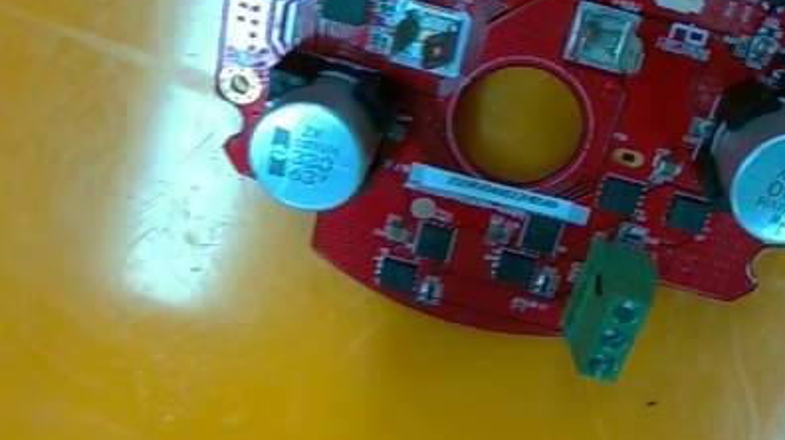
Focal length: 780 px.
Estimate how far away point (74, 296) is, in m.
0.136
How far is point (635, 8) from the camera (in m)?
0.107
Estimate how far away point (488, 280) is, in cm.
12.8
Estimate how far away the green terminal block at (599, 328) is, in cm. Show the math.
Physical size ≈ 2.0 cm
Edge pixels: (582, 372), (631, 250)
Size in pixels = √((631 - 582)² + (372 - 250)²) = 131 px
Depth = focal length × physical size / size in pixels = 780 × 2.0 / 131 = 11.9 cm
